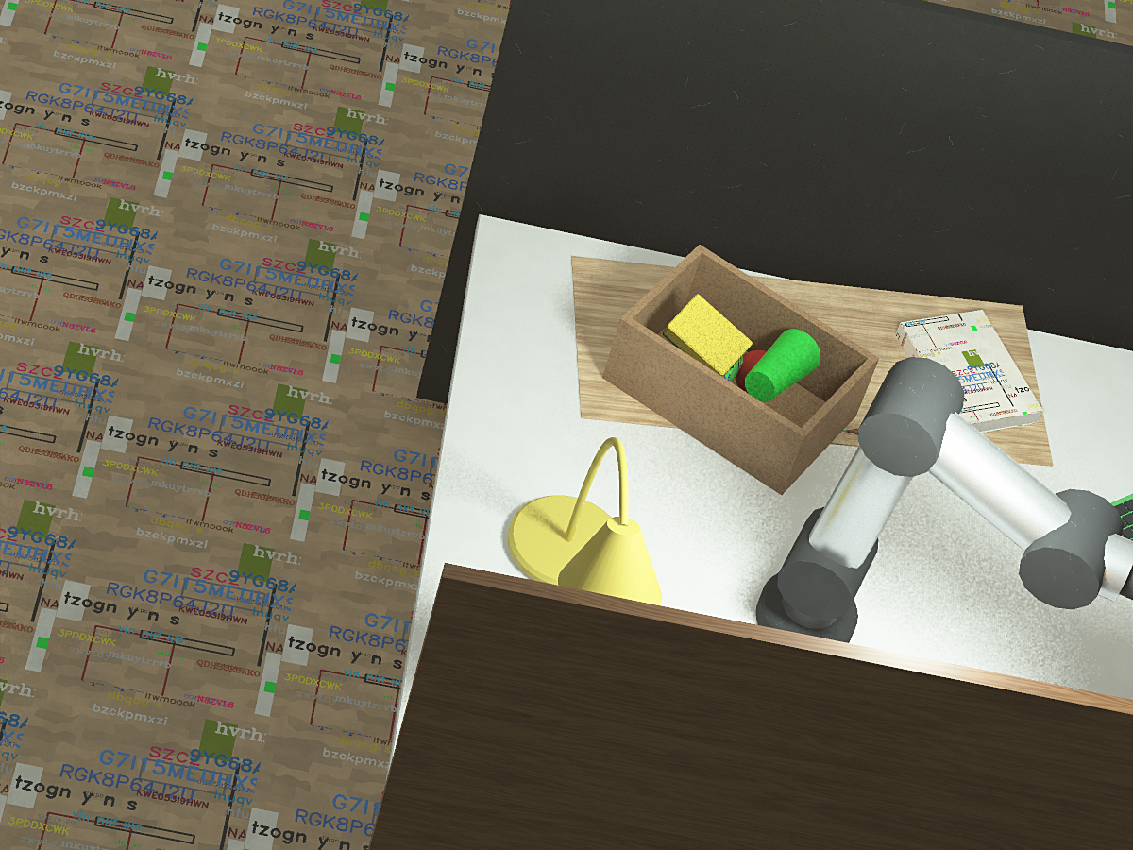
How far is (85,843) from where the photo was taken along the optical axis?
442.5cm

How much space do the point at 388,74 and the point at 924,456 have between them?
2.291m

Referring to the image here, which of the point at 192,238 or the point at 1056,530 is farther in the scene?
the point at 192,238

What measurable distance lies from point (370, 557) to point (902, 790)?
167.8cm

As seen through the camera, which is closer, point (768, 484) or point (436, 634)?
point (436, 634)

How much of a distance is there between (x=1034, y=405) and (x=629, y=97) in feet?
2.637

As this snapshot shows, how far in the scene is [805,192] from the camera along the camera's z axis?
4.710 meters

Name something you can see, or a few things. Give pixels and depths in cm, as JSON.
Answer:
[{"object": "cup", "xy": [783, 365], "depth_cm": 409.0}]

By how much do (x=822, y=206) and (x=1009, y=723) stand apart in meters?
1.612

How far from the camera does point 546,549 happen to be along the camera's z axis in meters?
3.933

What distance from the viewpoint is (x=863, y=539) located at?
12.380ft

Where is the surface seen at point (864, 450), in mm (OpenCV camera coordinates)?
(357, 30, 3640)

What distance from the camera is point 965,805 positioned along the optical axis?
11.069ft

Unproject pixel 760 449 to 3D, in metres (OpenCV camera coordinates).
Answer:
(0.260, 0.032, 4.072)

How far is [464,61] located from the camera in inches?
225.22

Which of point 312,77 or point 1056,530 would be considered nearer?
point 1056,530

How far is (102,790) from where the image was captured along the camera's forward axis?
4491 mm

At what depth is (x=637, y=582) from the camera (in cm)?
360.2
